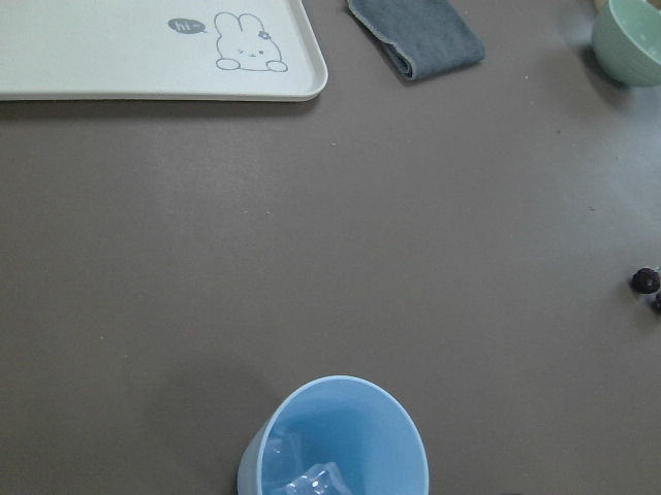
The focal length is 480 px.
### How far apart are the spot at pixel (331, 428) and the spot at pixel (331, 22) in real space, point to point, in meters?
Looks like 0.36 meters.

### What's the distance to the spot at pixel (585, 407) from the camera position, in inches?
About 14 inches from the camera.

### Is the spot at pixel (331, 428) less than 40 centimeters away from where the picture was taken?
yes

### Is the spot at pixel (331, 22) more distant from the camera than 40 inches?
no

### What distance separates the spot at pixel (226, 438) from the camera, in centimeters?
It's about 26 centimeters away.

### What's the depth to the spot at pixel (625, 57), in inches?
About 22 inches.

